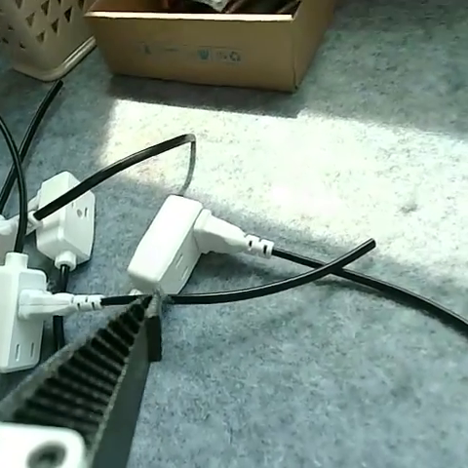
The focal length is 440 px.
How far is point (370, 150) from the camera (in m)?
0.240
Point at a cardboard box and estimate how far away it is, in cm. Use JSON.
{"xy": [203, 40], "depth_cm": 27.7}
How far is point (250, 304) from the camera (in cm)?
21.0
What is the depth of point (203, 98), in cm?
30.1
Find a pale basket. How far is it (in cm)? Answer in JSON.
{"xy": [31, 34], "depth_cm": 33.1}
